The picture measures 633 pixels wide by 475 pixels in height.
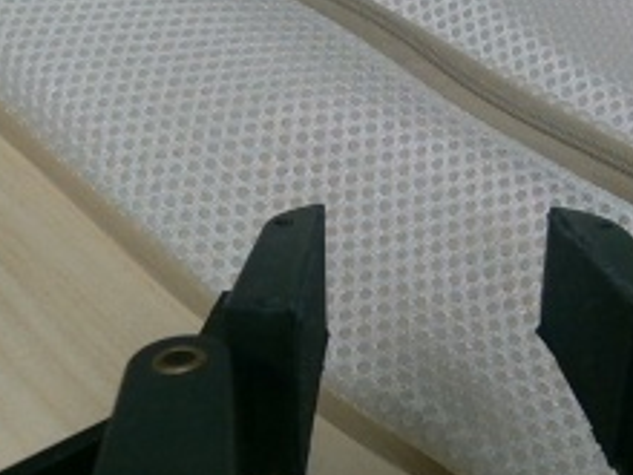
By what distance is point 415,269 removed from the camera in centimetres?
13.9

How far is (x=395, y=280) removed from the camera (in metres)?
0.14

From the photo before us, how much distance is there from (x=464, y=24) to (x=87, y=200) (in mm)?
108

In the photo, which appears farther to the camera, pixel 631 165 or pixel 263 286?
pixel 631 165

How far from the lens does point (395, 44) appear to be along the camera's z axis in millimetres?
171

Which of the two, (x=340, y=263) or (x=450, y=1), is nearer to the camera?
(x=340, y=263)

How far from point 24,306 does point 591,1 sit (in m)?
0.18

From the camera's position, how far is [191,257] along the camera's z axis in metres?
0.14

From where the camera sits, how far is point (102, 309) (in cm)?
14.8

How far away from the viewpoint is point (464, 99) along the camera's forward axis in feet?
0.54

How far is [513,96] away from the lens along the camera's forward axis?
0.16 meters

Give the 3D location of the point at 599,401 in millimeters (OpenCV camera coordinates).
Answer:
(36, 21, 76)

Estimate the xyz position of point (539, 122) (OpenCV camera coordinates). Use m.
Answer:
(0.058, -0.030, 0.156)

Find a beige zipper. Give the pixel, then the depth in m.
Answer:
(522, 110), 0.157 m

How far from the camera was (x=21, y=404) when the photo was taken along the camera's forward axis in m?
0.14

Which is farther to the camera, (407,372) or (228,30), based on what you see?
(228,30)

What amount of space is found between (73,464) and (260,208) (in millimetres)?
80

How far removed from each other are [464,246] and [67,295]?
0.298 ft
